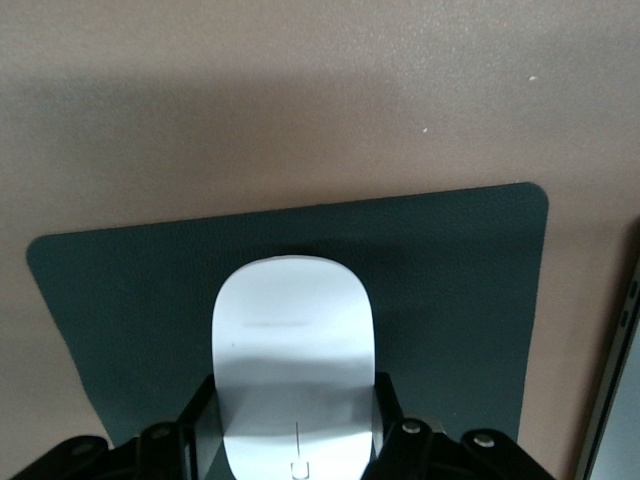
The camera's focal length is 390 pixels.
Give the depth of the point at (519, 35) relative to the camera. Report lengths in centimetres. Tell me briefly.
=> Roughly 12.9 cm.
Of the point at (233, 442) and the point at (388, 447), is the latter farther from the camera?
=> nope
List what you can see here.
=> White mouse, dark green mat, black gripper fingers, pale surface, edge of a flat object
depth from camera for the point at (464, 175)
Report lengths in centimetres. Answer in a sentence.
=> It's 14.8 cm away.
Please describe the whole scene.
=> A white computer mouse sits on a dark green mat with rounded corners, which lies on a pale brownish surface. Black gripper fingers come in from the bottom on either side of the mouse. Part of a flat device or panel with a dark edge shows at the right.
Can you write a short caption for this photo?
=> A robot gripper reaches around a white computer mouse on a dark green mat.
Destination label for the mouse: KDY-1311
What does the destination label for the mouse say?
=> The destination label says KDY-1311.
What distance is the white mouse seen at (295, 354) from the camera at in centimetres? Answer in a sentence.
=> That's 14.4 cm.
